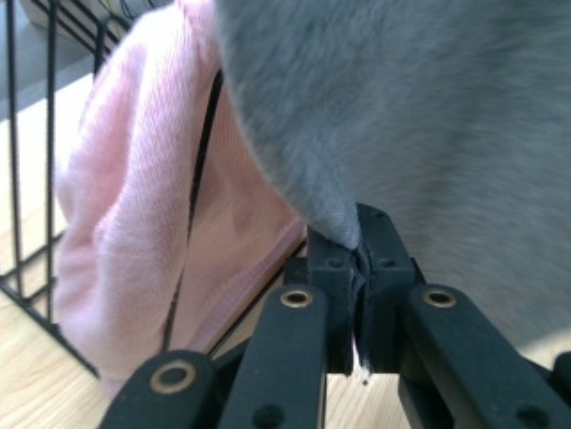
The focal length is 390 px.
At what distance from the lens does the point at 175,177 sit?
4.96 inches

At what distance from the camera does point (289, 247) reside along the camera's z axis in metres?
0.295

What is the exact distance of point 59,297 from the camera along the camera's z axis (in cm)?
17.1

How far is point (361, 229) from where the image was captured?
0.096 meters

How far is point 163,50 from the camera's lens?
0.119m

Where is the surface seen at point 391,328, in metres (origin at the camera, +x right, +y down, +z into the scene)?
(0.022, 0.023, 0.079)

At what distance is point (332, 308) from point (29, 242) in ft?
0.988

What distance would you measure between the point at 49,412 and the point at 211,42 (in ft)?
0.748

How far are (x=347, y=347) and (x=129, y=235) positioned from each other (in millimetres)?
85

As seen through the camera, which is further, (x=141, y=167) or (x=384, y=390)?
(x=384, y=390)

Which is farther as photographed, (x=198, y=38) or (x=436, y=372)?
(x=198, y=38)

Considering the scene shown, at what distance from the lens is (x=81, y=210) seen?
0.148 meters

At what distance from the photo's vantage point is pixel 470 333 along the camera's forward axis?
0.061 meters

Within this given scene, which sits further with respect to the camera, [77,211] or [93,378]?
[93,378]

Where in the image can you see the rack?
[15, 179]

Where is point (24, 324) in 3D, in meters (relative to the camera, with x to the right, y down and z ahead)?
(-0.171, 0.072, 0.261)

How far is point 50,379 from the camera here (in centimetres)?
23.9

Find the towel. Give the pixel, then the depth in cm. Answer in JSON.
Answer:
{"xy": [148, 242], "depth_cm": 13.0}

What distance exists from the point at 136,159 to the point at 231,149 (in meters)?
0.052
